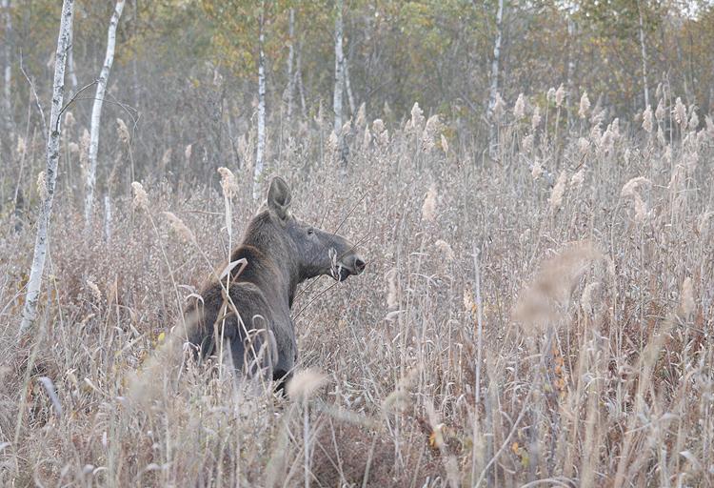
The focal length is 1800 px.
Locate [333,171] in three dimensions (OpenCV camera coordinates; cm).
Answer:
(-23, -71, 1742)

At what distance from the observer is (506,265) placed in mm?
11961

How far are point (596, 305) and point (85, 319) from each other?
307cm

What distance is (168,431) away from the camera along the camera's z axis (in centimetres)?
632

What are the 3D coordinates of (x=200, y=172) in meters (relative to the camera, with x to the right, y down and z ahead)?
(-2.96, -1.34, 33.91)

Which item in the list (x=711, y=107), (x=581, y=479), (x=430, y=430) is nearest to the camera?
(x=581, y=479)

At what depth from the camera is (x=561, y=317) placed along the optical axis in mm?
8195

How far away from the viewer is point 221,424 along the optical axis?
7.29m

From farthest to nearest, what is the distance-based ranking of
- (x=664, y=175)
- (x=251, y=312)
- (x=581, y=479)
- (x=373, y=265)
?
1. (x=664, y=175)
2. (x=373, y=265)
3. (x=251, y=312)
4. (x=581, y=479)

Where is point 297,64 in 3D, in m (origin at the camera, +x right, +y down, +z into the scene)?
(-1.41, -4.25, 42.53)

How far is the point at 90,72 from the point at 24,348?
33942 millimetres

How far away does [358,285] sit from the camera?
45.6 feet

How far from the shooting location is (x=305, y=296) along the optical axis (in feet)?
47.4

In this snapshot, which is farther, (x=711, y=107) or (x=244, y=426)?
(x=711, y=107)

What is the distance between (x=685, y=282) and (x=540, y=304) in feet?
3.95

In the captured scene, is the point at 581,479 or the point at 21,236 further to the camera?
the point at 21,236

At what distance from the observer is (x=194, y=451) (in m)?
6.77

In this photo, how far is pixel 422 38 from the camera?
43.9 meters

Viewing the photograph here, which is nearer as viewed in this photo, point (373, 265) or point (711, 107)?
point (373, 265)

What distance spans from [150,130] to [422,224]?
22.2m

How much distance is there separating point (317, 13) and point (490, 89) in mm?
7636

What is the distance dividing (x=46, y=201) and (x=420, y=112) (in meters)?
6.51

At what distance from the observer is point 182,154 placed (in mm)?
34844
